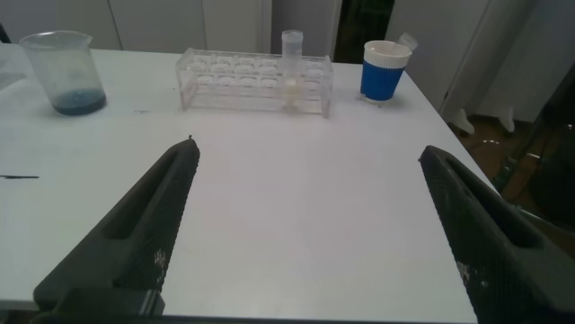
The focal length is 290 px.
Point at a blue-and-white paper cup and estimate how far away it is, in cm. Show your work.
Position in the image: (386, 54)
Opposite edges: (382, 101), (389, 42)
Apparent span = √((389 − 382)² + (101 − 42)²) = 59 px
Physical span ≈ 10.1 cm
Depth = focal length × physical span / apparent span = 290 × 10.1 / 59 = 49.6 cm
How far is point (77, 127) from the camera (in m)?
0.42
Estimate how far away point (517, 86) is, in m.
1.71
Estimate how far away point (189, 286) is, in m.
0.26
